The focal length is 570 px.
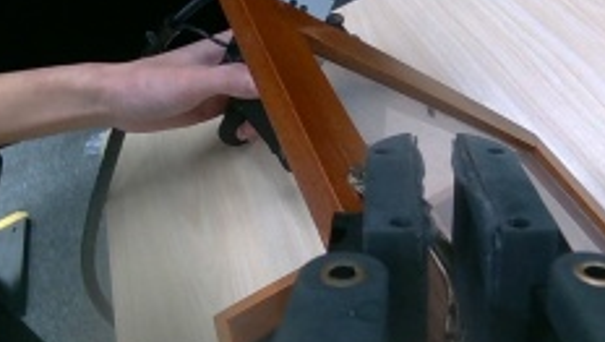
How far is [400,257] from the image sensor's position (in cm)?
8.0

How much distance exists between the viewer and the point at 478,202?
84 mm

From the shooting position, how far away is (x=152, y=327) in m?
0.400

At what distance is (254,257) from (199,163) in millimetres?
116

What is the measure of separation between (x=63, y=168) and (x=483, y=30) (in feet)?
4.909

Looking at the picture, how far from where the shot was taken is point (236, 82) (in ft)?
1.190

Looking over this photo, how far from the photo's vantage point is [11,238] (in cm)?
157.9

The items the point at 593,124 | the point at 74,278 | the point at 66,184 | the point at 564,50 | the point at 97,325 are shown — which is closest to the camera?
the point at 593,124

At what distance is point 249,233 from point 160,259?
0.070m

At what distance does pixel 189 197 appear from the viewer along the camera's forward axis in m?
0.463

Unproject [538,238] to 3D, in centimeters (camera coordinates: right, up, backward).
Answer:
(3.2, -0.9, -7.4)

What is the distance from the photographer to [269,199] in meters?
0.429

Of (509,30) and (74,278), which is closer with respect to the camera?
(509,30)

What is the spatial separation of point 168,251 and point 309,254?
11.3 cm

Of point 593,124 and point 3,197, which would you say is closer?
point 593,124

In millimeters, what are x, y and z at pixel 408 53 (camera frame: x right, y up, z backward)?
(90, 99, -469)

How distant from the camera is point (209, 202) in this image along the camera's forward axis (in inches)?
17.72

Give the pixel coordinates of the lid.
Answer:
[290, 103]
